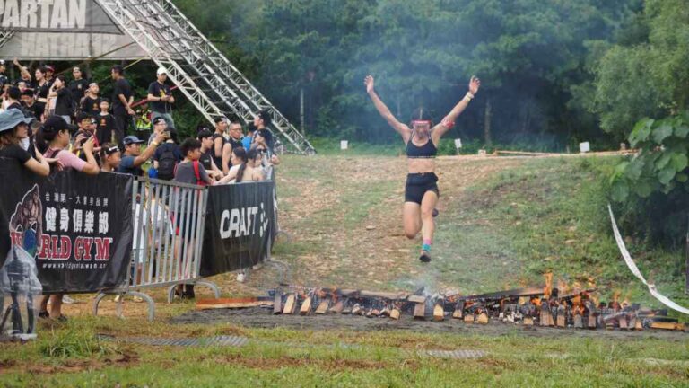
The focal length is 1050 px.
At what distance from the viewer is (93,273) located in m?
11.2

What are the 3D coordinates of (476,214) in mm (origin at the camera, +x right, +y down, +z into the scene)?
(2973, 453, 23562)

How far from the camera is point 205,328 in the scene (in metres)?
10.6

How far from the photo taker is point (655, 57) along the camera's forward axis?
20.6 m

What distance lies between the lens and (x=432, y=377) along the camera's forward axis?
8.01 m

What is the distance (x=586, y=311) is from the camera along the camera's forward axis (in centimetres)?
1310

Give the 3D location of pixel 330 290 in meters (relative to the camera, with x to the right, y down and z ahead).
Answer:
(-0.18, 1.28, 13.90)

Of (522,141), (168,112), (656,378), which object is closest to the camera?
(656,378)

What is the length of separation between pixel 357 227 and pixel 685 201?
6.85m

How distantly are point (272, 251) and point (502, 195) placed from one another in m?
7.04

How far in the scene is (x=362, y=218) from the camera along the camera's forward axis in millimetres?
23531

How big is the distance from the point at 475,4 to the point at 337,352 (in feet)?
90.2

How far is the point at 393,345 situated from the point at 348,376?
2.17 m

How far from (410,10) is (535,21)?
4174 mm

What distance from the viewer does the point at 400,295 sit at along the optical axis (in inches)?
536

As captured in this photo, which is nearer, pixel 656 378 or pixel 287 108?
pixel 656 378

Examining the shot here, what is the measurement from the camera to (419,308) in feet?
42.3

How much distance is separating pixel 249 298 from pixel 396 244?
8.24 m

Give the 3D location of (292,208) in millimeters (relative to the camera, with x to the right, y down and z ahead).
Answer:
(-1214, 342, 24266)

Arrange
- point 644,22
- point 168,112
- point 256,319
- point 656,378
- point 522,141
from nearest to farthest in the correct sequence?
point 656,378 → point 256,319 → point 168,112 → point 644,22 → point 522,141

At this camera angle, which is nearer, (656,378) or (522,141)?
(656,378)

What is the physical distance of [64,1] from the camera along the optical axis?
3481cm

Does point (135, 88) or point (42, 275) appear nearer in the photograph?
point (42, 275)
